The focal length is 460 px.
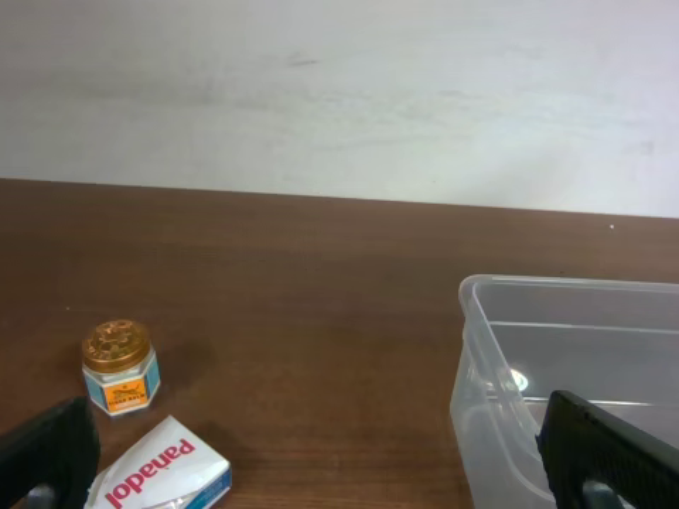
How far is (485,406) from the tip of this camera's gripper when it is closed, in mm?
172

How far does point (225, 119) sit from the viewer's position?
0.58 metres

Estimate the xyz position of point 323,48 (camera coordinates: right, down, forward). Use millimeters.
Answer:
(-20, -244, 543)

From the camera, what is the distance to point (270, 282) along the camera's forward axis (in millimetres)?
437

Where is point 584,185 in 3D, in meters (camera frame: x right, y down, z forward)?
(0.335, -0.094, 0.636)

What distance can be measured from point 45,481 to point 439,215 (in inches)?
22.40

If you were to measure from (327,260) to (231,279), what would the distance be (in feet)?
0.34

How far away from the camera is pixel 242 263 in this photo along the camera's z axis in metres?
0.46

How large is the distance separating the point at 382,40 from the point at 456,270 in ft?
0.93

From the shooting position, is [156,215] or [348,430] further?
[156,215]

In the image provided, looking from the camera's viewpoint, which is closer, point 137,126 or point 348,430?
point 348,430

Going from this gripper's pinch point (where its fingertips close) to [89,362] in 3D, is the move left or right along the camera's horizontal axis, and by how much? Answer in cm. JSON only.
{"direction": "left", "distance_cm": 14.3}

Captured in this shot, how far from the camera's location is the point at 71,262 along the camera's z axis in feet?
1.43

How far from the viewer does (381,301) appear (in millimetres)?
425

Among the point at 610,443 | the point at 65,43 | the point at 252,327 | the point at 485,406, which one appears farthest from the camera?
the point at 65,43

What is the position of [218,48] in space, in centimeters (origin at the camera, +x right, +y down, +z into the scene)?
(-14.4, -24.5, 54.0)

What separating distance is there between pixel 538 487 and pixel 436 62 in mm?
489

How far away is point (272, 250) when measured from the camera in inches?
19.25

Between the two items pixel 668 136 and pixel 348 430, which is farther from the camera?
pixel 668 136

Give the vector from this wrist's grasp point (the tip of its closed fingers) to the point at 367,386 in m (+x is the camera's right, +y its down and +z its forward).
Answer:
(0.024, 0.062, 0.238)

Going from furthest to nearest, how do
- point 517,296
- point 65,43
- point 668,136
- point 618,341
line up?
point 668,136 → point 65,43 → point 618,341 → point 517,296

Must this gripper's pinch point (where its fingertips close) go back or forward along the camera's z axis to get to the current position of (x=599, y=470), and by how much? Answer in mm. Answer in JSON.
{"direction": "back", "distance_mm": 17}

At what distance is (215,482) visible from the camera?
0.23 meters

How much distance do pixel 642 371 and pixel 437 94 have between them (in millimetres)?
388

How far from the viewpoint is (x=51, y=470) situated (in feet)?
0.26

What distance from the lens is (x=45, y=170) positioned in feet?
1.99

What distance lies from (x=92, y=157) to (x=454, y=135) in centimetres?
47.8
